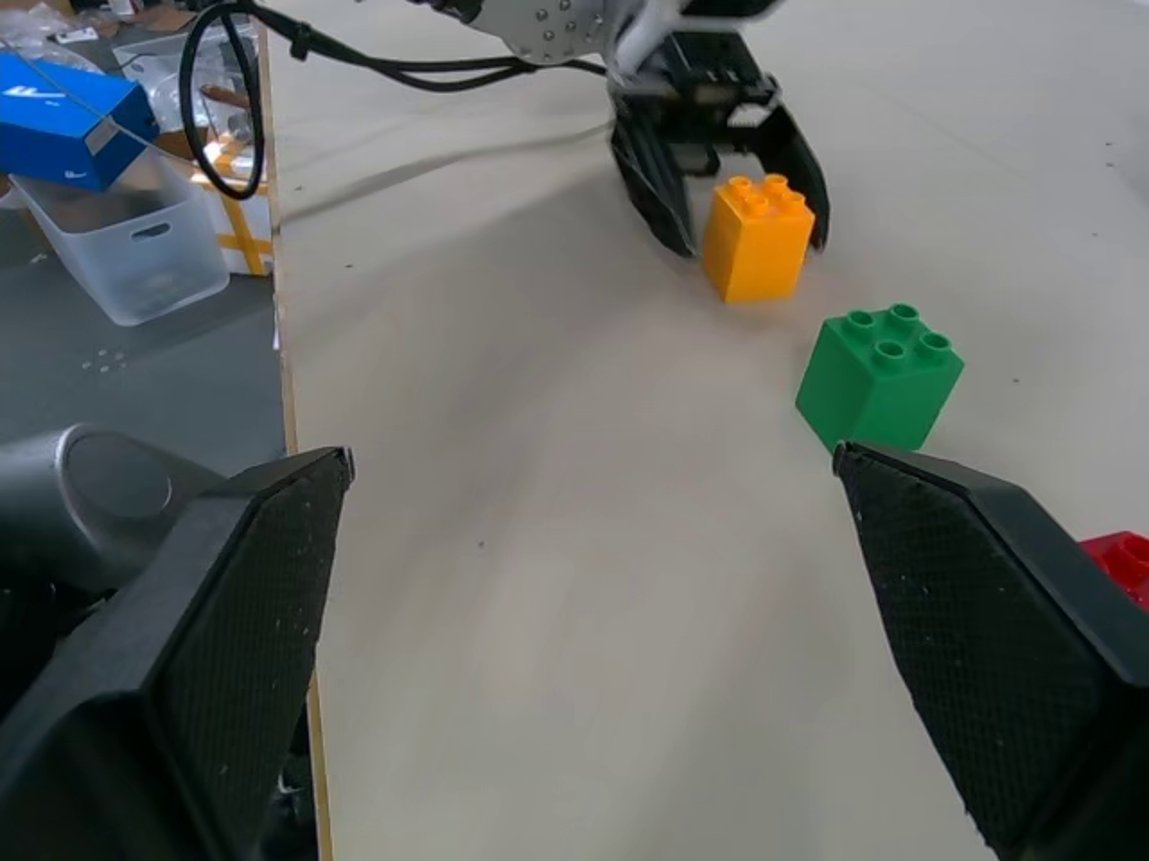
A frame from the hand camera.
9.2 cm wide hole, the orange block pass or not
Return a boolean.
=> true
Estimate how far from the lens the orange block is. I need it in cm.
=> 26.3
